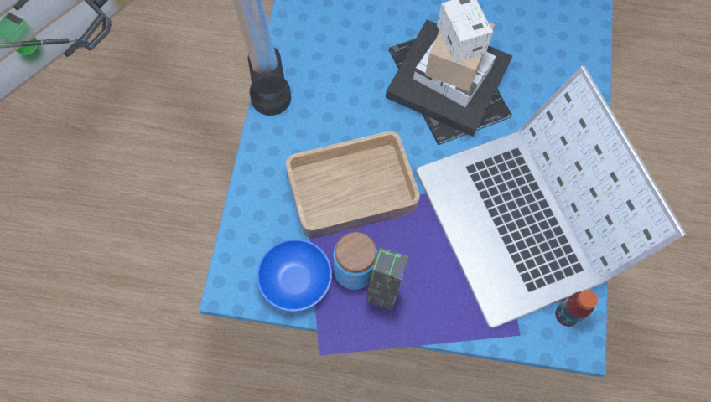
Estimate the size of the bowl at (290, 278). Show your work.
Real size: about 12.8 cm
Edges: (268, 301), (320, 249)
Size in the image = sqrt((320 - 268)^2 + (301 - 249)^2) = 74 px
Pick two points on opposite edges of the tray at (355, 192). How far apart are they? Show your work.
Real size: about 16.4 cm
Edges: (342, 142), (364, 225)
Size in the image = sqrt((364 - 342)^2 + (225 - 142)^2) = 86 px
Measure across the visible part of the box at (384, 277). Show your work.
Real size: about 4.7 cm
Edges: (370, 273), (400, 283)
Size in the image = sqrt((400 - 370)^2 + (283 - 273)^2) = 32 px
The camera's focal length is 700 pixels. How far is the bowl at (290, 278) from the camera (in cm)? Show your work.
Depth = focal length * real size / size in the image = 700 * 12.8 / 74 = 121.1 cm
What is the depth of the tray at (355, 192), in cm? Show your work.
Depth = focal length * real size / size in the image = 700 * 16.4 / 86 = 133.5 cm
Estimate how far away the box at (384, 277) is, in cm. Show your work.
Depth = focal length * real size / size in the image = 700 * 4.7 / 32 = 102.8 cm
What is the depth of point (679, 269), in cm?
222.1
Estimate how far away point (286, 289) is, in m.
1.236
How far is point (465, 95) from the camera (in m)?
1.309
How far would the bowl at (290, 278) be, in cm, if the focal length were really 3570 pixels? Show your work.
Depth = focal length * real size / size in the image = 3570 * 12.8 / 74 = 617.5 cm
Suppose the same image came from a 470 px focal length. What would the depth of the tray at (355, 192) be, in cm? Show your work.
Depth = focal length * real size / size in the image = 470 * 16.4 / 86 = 89.6 cm
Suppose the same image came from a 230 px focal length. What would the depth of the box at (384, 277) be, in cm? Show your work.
Depth = focal length * real size / size in the image = 230 * 4.7 / 32 = 33.8 cm
